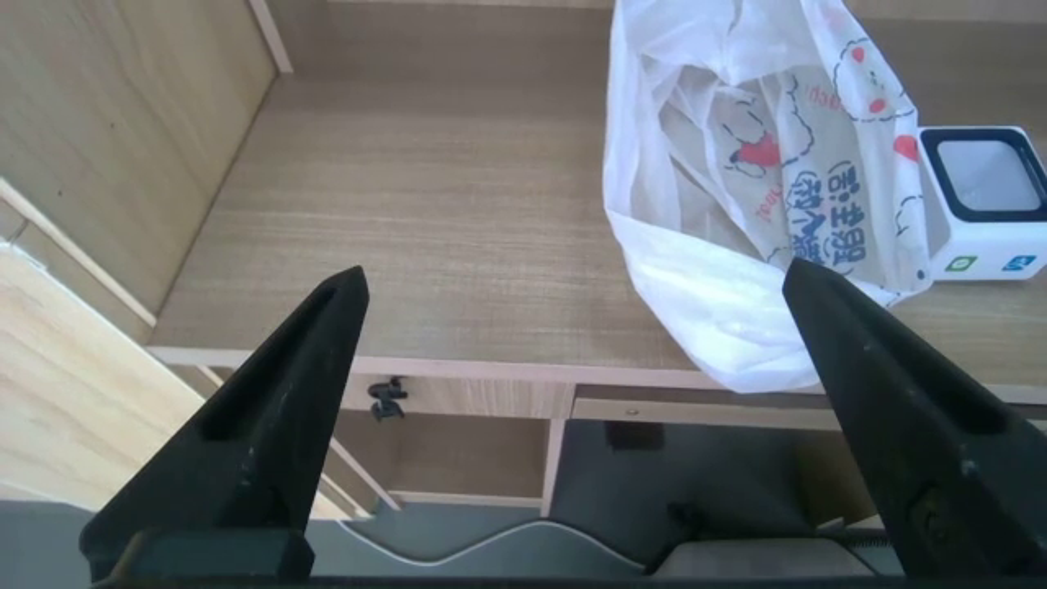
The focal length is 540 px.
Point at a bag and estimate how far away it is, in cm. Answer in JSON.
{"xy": [769, 180], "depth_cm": 49.0}
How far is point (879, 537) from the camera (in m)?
1.01
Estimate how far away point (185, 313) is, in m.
0.41
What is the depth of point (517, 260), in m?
0.44
